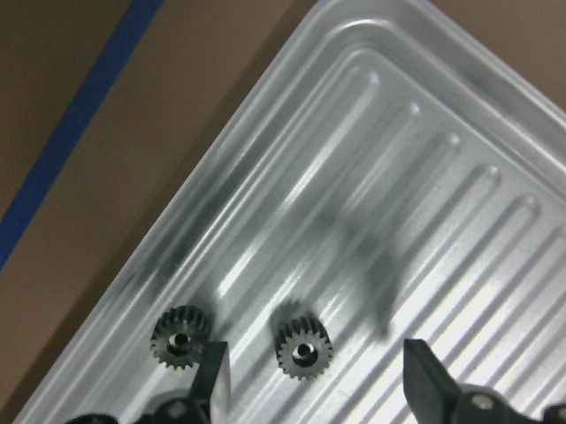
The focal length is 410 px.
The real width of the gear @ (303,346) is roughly 2.0 centimeters.
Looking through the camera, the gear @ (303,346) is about 16.0 centimeters away.
